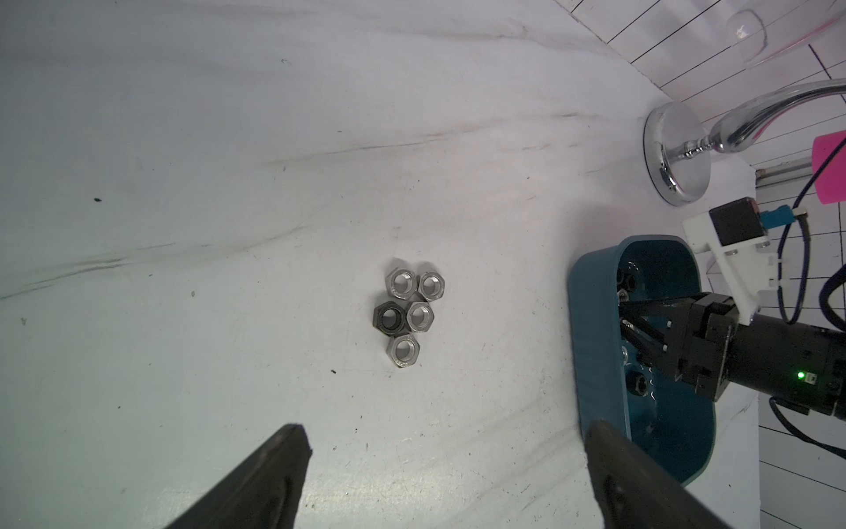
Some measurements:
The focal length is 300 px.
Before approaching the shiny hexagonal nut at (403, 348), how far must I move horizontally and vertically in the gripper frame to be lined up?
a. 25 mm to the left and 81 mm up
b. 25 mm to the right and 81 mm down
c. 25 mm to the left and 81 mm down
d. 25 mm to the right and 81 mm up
c

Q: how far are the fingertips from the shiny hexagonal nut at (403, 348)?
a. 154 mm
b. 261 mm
a

